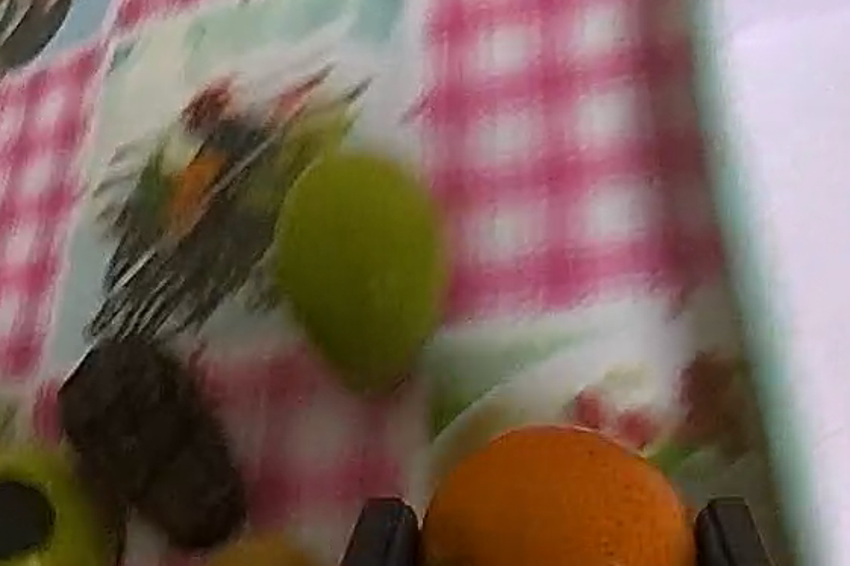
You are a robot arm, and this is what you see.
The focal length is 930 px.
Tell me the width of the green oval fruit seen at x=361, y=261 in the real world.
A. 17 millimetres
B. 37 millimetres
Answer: B
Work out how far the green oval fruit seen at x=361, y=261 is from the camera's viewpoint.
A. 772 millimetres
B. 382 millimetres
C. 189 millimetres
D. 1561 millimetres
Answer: C
